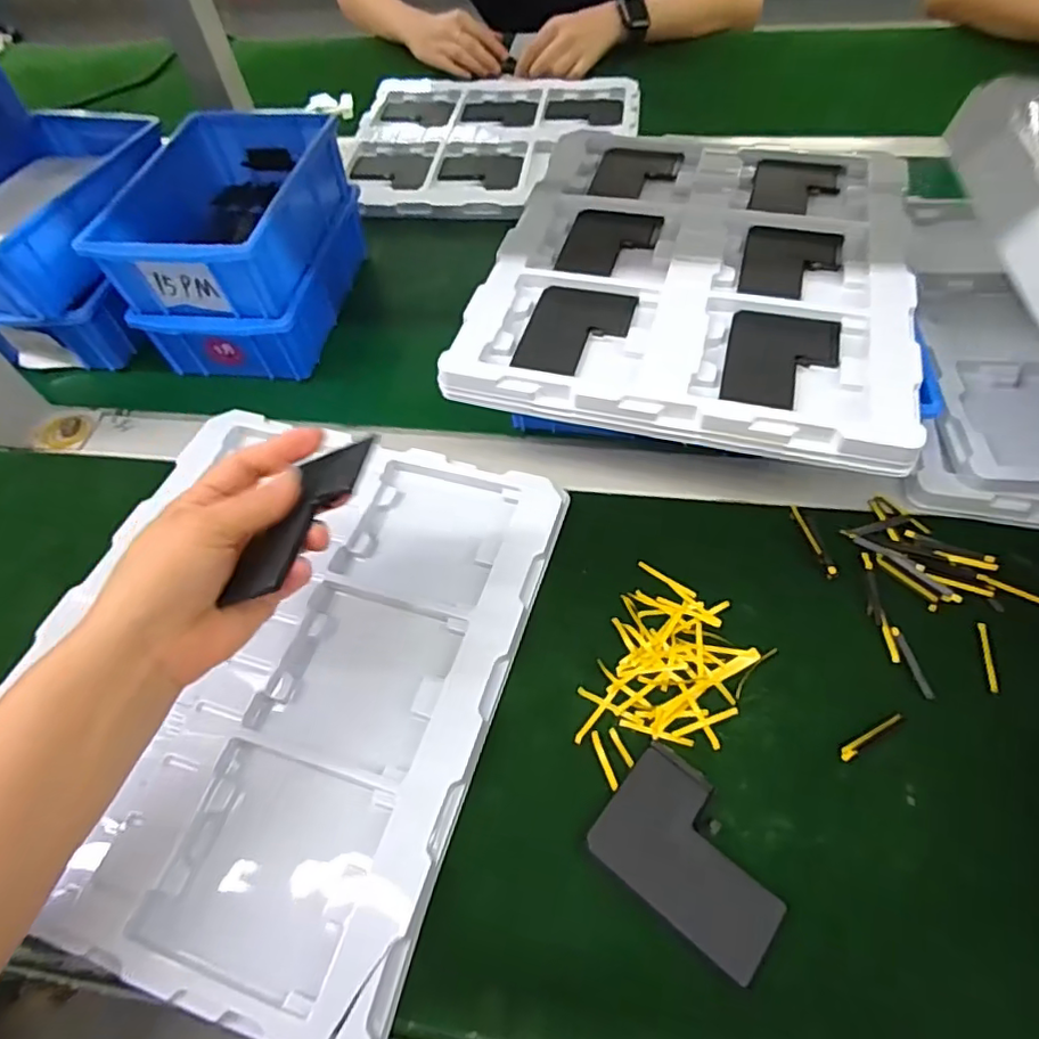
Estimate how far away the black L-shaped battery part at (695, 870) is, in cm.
30.6
